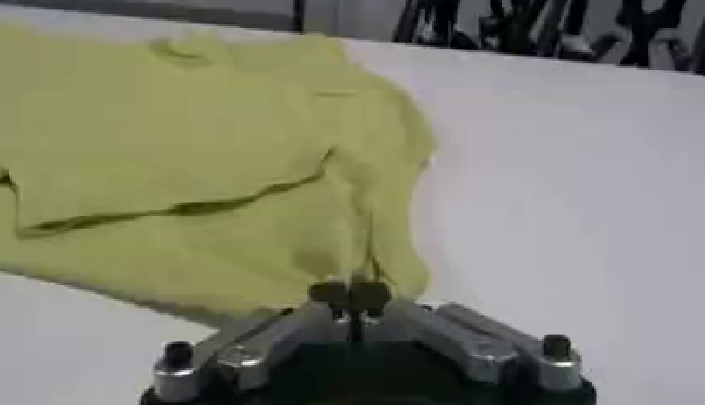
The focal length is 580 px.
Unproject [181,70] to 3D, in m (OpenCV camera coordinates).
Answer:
(-0.142, -0.109, 0.468)

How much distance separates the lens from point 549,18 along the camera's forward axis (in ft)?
3.551

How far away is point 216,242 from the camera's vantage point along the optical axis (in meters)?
0.279

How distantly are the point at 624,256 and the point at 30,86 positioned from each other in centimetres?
41.7

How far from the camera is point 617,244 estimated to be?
308mm

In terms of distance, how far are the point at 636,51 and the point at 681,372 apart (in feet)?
3.648

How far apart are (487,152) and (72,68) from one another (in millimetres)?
332

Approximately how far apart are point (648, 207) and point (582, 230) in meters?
0.057

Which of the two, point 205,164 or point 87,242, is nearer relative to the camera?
point 87,242

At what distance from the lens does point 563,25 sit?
1141 mm

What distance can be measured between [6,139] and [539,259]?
0.319 m

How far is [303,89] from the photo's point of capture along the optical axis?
44.8 cm

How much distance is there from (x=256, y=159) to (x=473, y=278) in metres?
0.148

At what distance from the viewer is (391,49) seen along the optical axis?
0.563 metres

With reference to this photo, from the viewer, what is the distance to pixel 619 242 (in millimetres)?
310

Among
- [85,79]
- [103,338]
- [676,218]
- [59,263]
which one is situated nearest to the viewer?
[103,338]

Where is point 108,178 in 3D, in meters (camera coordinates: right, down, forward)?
(-0.135, -0.014, 0.314)

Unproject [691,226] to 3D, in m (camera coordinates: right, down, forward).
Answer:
(0.192, 0.013, 0.330)

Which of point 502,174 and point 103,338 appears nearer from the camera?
point 103,338

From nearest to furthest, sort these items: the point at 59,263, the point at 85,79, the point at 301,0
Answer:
the point at 59,263
the point at 85,79
the point at 301,0

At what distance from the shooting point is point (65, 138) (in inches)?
14.01

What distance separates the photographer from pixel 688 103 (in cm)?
50.1

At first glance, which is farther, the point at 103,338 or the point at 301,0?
the point at 301,0
